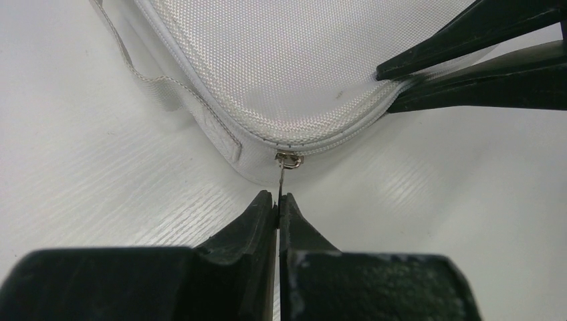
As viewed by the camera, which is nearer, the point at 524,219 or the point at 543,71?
the point at 543,71

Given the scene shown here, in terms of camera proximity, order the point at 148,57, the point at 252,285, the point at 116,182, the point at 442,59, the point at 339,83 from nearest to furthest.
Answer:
the point at 252,285, the point at 442,59, the point at 339,83, the point at 116,182, the point at 148,57

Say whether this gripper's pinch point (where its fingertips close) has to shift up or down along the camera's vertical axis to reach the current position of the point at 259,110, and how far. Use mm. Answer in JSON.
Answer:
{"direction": "up", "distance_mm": 38}

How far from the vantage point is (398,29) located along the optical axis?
155 mm

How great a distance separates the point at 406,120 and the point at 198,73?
0.201 m

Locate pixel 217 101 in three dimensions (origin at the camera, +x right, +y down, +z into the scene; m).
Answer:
(-0.027, -0.025, 0.119)

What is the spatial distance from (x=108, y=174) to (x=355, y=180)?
179 mm

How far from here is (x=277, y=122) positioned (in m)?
0.122

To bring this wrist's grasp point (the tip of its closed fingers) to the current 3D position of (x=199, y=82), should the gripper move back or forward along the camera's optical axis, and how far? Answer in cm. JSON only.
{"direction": "back", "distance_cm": 2.7}

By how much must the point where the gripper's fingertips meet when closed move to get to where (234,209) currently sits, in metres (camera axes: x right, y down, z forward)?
(-0.030, 0.017, 0.056)

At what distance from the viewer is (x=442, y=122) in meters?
0.267

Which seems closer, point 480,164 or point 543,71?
point 543,71

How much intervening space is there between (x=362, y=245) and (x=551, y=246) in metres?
0.189

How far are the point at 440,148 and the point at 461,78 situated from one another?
173mm

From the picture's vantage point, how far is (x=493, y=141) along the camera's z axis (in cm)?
27.4

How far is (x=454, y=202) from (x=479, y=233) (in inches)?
1.31

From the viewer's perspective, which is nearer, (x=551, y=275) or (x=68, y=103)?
(x=68, y=103)

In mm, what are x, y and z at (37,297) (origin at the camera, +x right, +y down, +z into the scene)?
(-25, 14, 29)

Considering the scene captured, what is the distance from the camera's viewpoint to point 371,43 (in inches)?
5.82

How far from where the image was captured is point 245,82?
0.126 metres

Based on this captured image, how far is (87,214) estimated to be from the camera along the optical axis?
184mm

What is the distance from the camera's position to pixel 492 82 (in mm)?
95

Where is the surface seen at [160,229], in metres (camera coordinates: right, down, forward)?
(-0.082, 0.045, 0.191)

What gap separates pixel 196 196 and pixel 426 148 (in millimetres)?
199

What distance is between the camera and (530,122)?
29.3 centimetres

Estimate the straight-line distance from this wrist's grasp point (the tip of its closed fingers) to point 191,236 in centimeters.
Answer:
8.0

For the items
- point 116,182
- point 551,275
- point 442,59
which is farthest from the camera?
point 551,275
